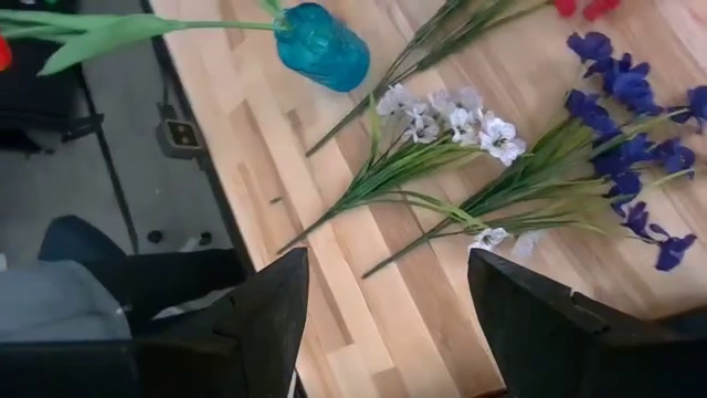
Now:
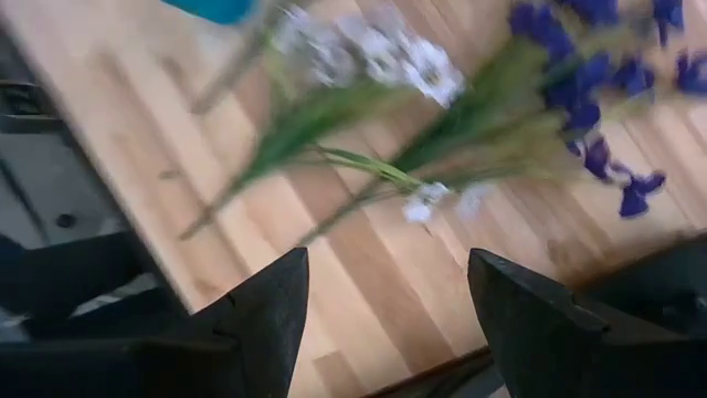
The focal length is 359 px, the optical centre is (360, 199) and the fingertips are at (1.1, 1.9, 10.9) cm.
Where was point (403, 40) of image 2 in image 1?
[480, 114]
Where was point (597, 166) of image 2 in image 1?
[638, 226]
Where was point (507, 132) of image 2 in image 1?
[560, 192]
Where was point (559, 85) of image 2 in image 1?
[606, 158]
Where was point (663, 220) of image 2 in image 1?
[700, 278]
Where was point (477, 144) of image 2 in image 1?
[534, 199]
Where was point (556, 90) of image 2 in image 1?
[603, 162]
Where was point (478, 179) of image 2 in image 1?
[533, 227]
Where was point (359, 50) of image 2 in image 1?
[444, 119]
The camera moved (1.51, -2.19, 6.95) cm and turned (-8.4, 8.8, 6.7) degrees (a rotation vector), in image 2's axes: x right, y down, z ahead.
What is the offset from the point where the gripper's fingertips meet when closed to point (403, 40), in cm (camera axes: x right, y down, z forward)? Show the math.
Match in image 1: (480, 114)
Lens distortion: small
Corrected for the turn = (480, 114) rotated by (8.4, -8.8, -6.7) degrees = (412, 50)
Shift in y = 50 - 40 = 10 px
Pixels from centre = 50 - 199 = -149 px
Depth = (focal length * move down - pixels from centre * move ahead) / shift = (359 * (-2.19) - (-149) * 6.95) / 10 = (-786.21 - (-1035.55)) / 10 = 249.34 / 10 = 24.9 cm
Right of the camera = (x - centre x) * depth / focal length = (403 - 360) * 24.9 / 359 = 3.0 cm
Down from the camera = (y - centre y) * depth / focal length = (40 - 199) * 24.9 / 359 = -11.0 cm
Offset = (right, down, depth) - fingertips = (3.0, -11.0, 24.9) - (1.1, 1.9, 10.9) = (1.9, -12.9, 14.0) cm
Is that point where the fingertips would close? no
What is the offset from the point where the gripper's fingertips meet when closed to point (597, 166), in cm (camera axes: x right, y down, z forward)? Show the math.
Match in image 1: (638, 226)
Lens distortion: small
Corrected for the turn = (638, 226) rotated by (8.4, -8.8, -6.7) degrees = (558, 147)
Shift in x = 558 - 597 = -39 px
Pixels from centre = 558 - 360 = 198 px
Depth = (focal length * move right - pixels from centre * move ahead) / shift = (359 * 1.51 - 198 * 6.95) / (-39) = (542.09 - 1376.1) / (-39) = -834.01 / (-39) = 21.4 cm
Right of the camera = (x - centre x) * depth / focal length = (597 - 360) * 21.4 / 359 = 14.1 cm
Down from the camera = (y - centre y) * depth / focal length = (166 - 199) * 21.4 / 359 = -2.0 cm
Offset = (right, down, depth) - fingertips = (14.1, -2.0, 21.4) - (1.1, 1.9, 10.9) = (13.0, -3.9, 10.5) cm
Is that point where the fingertips would close? no
